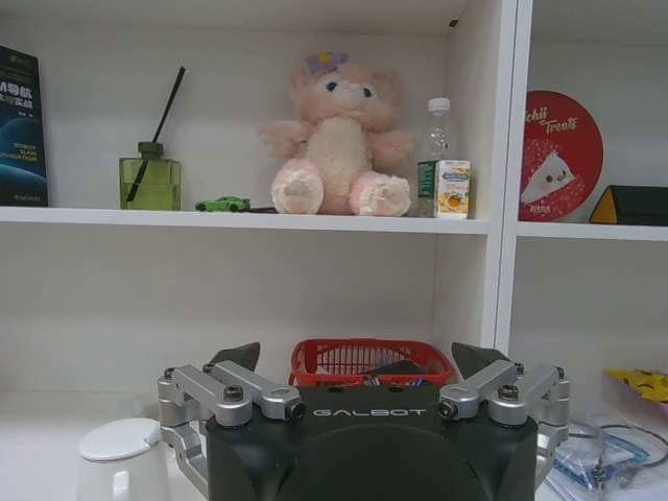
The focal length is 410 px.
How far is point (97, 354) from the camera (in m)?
0.768
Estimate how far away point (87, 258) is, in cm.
74.9
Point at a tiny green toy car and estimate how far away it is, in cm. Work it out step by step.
Position in the image: (225, 204)
Edge pixels: (195, 204), (249, 204)
Span in pixels = 249 - 195 = 54 px
Actual span ≈ 7.9 cm
Depth = focal length · actual span / span in pixels = 410 · 7.9 / 54 = 60.0 cm
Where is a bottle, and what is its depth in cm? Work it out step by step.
Position in the image: (434, 146)
Edge pixels: (416, 156), (449, 158)
Span in pixels = √((449 - 416)² + (158 - 156)²) = 33 px
Actual span ≈ 5.2 cm
Depth = focal length · actual span / span in pixels = 410 · 5.2 / 33 = 64.6 cm
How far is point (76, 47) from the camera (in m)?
0.707
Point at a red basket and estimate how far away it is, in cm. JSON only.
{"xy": [341, 359], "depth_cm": 76.7}
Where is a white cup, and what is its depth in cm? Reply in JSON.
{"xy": [123, 463], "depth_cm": 41.8}
